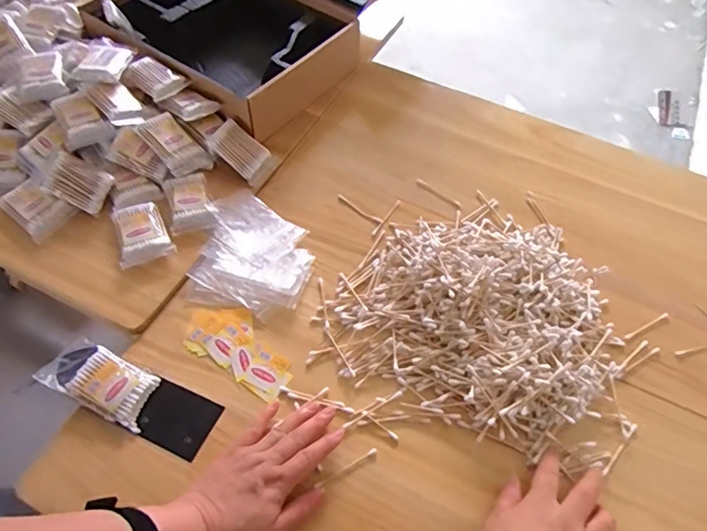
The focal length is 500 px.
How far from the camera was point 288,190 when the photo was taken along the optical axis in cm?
69.5

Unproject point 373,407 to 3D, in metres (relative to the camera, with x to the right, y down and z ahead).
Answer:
(0.021, 0.148, 0.524)

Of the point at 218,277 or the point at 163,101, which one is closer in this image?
the point at 218,277

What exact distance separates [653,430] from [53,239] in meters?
0.730

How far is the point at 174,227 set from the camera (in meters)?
0.631

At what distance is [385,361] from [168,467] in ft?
0.792

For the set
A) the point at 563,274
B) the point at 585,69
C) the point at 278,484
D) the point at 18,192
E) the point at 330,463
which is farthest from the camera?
the point at 585,69

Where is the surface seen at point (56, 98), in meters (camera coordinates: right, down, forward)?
(-0.408, -0.229, 0.688)

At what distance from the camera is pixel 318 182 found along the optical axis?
0.710m

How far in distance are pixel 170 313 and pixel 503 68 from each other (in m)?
1.623

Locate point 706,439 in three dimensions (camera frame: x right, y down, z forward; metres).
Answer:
(0.370, 0.182, 0.525)

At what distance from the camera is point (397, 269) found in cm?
60.1

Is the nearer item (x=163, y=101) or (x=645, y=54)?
(x=163, y=101)

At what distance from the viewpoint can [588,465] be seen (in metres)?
0.506

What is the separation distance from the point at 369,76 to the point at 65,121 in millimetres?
472

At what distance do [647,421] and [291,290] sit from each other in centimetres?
41.4

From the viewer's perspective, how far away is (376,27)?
4.743ft

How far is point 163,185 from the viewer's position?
0.674 m

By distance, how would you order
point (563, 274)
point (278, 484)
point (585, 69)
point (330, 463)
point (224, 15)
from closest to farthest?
point (278, 484) < point (330, 463) < point (563, 274) < point (224, 15) < point (585, 69)

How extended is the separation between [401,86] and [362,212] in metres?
0.301

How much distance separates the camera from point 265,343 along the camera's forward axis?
0.565 metres

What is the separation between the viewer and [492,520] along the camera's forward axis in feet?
1.412

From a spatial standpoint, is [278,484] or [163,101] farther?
[163,101]
